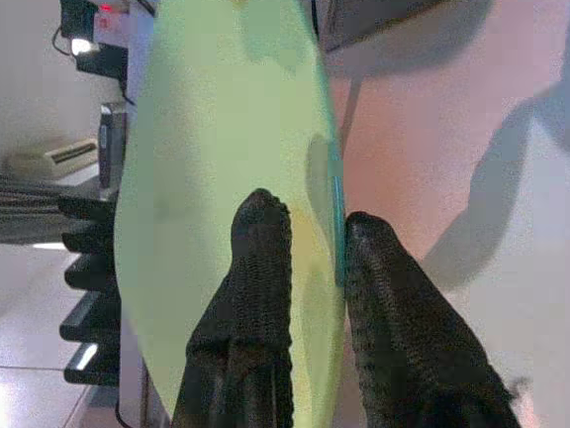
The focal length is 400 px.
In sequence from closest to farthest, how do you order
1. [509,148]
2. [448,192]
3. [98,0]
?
1. [509,148]
2. [448,192]
3. [98,0]

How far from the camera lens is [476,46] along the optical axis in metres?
0.15

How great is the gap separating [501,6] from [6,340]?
1.12m

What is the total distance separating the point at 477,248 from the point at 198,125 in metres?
0.13

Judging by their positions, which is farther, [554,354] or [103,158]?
[103,158]

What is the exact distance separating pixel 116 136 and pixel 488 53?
1.546 feet

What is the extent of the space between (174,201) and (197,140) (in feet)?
0.14

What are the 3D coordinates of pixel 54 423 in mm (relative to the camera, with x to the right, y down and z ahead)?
(-419, 381, 727)

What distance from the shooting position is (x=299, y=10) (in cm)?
11.3

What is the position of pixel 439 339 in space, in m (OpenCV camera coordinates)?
(0.024, 0.020, 0.063)

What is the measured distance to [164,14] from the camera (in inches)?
8.05

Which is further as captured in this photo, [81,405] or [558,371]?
[81,405]

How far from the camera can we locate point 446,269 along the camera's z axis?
161 millimetres

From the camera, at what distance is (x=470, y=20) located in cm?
15.9

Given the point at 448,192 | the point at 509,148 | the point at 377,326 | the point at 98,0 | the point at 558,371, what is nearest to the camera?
the point at 377,326

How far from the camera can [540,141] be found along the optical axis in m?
0.12

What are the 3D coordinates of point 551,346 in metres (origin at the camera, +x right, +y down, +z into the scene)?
(0.072, 0.036, 0.108)

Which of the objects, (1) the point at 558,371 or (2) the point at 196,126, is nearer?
(1) the point at 558,371

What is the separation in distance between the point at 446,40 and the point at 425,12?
32 millimetres

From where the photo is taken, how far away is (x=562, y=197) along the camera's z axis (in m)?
0.11

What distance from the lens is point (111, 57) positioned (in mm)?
568

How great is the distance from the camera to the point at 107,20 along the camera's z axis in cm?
54.6

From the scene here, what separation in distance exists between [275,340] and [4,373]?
1.01m
